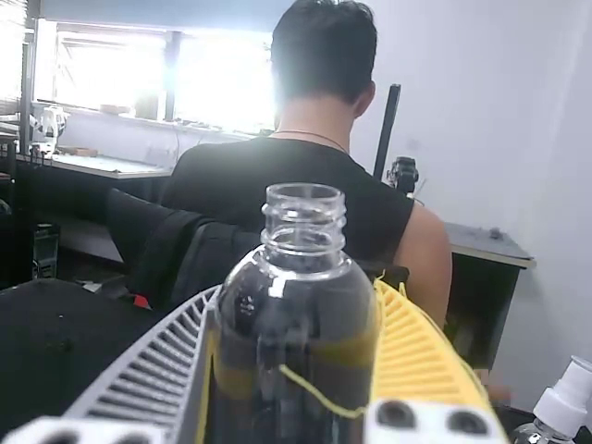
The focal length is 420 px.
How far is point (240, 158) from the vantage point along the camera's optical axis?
2.149 ft

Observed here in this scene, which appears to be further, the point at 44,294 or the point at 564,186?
the point at 564,186

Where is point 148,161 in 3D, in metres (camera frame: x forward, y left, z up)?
(2.577, 0.842, 0.344)

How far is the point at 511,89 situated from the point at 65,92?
264.9 cm

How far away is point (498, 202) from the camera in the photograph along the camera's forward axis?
200.0 cm

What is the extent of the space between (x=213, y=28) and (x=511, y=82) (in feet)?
5.110

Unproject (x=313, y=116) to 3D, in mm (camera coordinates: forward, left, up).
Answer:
(716, -47, 173)

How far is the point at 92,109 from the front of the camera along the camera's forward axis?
2682 millimetres

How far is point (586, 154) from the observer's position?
160.8 cm

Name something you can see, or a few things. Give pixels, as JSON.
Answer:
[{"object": "upright clear plastic bottle", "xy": [303, 231]}]

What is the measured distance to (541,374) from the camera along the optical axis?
160.3 cm

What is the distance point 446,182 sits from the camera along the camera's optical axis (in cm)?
209.9

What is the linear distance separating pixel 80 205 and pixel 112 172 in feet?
1.417

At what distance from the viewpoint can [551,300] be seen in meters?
1.632

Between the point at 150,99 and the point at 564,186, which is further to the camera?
the point at 150,99

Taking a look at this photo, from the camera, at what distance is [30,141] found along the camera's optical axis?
1820 mm

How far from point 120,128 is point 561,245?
2.403 meters

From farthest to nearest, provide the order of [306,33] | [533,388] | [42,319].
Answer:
[533,388]
[306,33]
[42,319]
